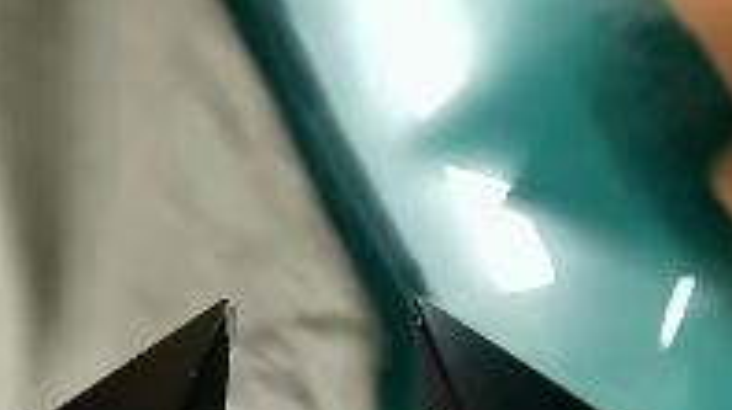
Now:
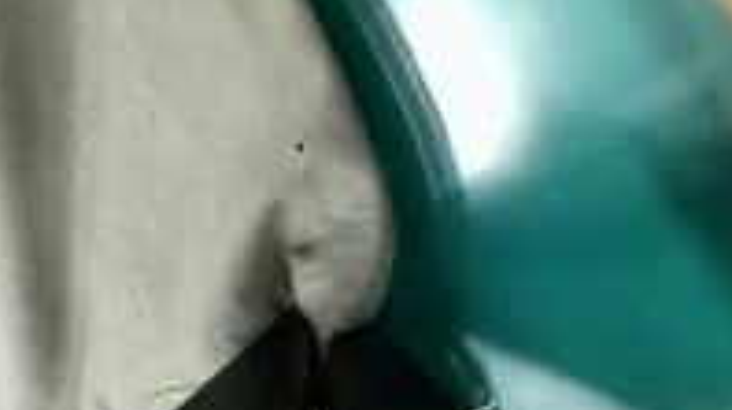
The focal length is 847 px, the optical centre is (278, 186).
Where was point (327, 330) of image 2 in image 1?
moved
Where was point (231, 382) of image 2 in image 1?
on the gripper
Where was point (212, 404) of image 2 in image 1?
on the gripper
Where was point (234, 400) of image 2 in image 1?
on the gripper
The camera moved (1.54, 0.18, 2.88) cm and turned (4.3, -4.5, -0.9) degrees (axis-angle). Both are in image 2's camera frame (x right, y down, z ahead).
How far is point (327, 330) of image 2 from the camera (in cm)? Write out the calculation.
Match in image 1: it moved, so can't triangulate
Depth ≈ 17.6 cm
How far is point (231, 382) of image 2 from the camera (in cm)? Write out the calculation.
Match in image 1: it moves with the camera, so can't triangulate
Depth ≈ 14.9 cm
